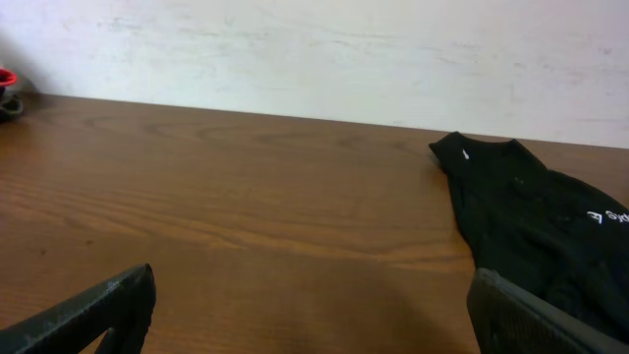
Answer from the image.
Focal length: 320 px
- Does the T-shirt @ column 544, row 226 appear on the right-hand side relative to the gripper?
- Yes.
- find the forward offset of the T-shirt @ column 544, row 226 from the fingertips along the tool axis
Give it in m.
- 0.219 m.
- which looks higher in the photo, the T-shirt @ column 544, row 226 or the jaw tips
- The T-shirt @ column 544, row 226.
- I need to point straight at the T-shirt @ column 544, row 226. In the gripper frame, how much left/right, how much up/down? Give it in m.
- Right: 0.252 m; down: 0.122 m.
